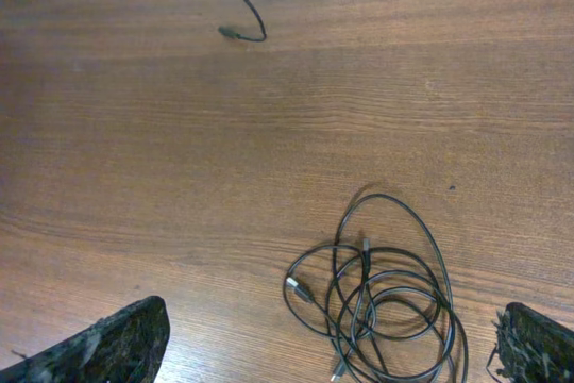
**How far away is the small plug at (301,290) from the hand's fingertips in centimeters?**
26.7

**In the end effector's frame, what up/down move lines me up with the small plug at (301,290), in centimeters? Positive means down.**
16.7

